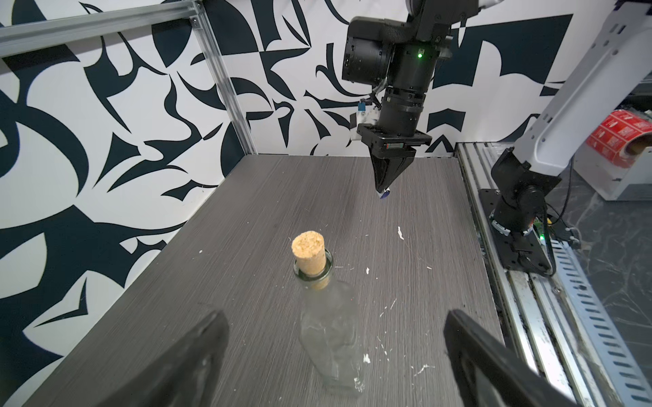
Q1. how far do my fingers have to go to hit the bottle, each way
Tell me briefly.
A1. The move is 0.002 metres to the left, 0.100 metres down and 0.062 metres forward.

Q2. What's the remaining forward stroke to the tan cork? Tell me briefly.
A2. I'd say 0.055 metres.

Q3. Lateral offset direction of the tan cork relative to the TCP: left or right? Tell me briefly.
A3. left

